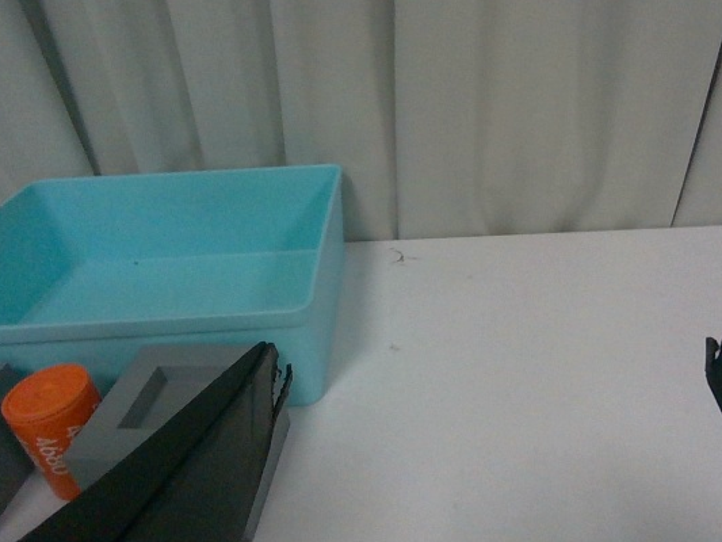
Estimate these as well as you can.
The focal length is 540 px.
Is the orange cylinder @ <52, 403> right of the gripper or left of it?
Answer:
left
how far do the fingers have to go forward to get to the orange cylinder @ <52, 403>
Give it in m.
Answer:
about 0.151 m
